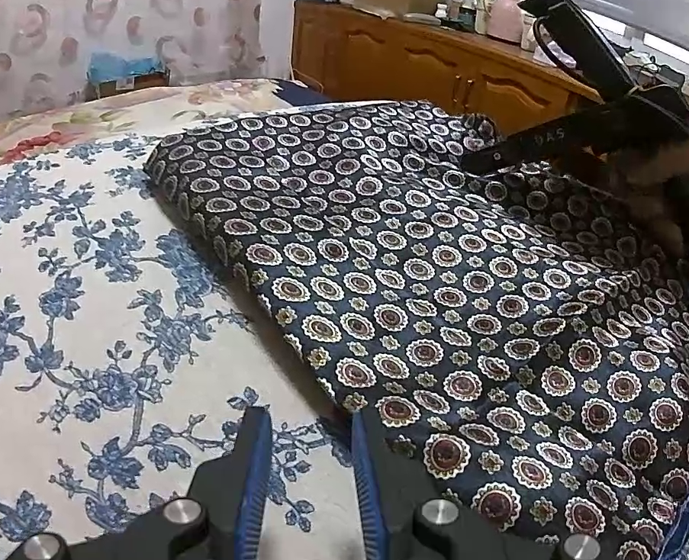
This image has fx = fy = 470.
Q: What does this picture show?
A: A dark patterned cloth lies spread over a pale sheet with blue flowers, with gripper jaws in the foreground and a wooden cabinet behind.
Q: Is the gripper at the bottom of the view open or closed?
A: Open
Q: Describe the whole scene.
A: A dark cloth covered in round medallion shapes is spread over a white sheet with blue flowers, and a black gripper reaches in from the bottom edge. Another black device comes in from the right, over the cloth. Behind are a wooden cabinet with various items on top and a pale patterned curtain.
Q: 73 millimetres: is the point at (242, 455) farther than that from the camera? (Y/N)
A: Y.
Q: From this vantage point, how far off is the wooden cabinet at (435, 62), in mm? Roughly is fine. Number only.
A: 1568
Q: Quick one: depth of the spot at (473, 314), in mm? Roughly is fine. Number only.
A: 226
